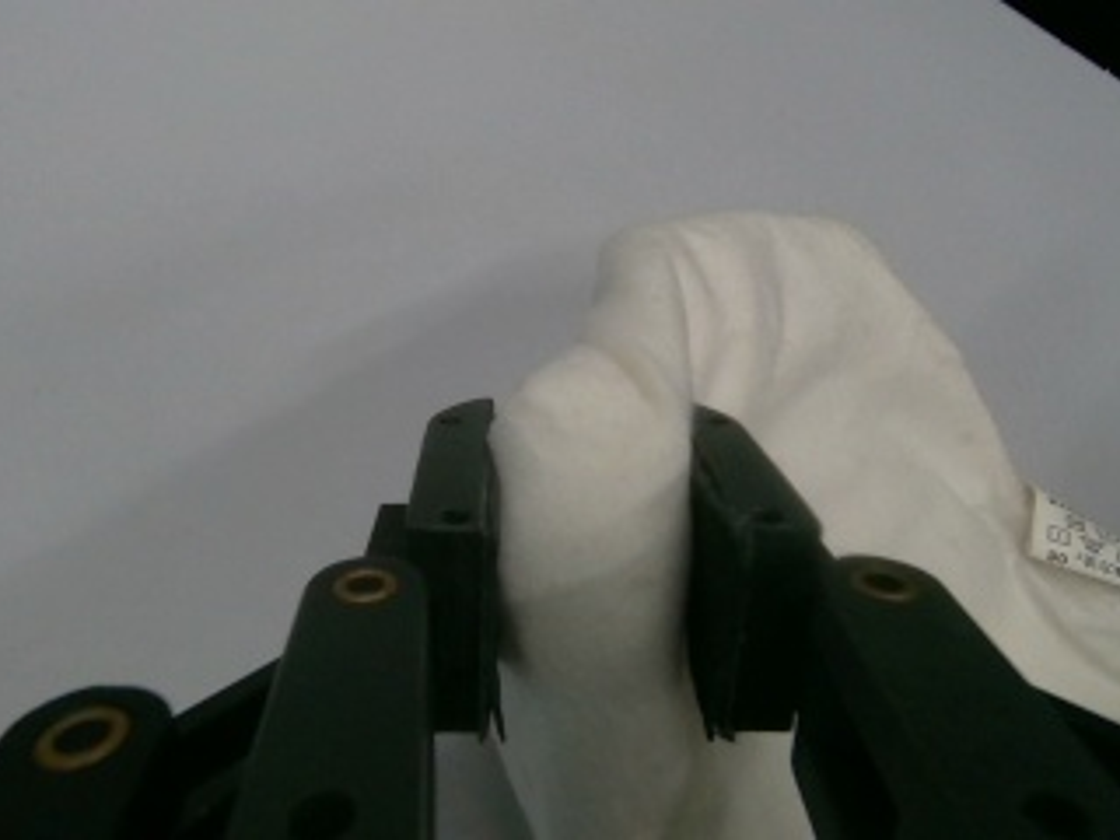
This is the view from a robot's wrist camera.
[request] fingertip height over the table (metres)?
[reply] I'd estimate 0.042 m.
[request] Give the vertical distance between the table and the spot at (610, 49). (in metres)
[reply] Its height is 0.000 m.
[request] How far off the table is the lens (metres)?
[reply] The camera is at 0.136 m.
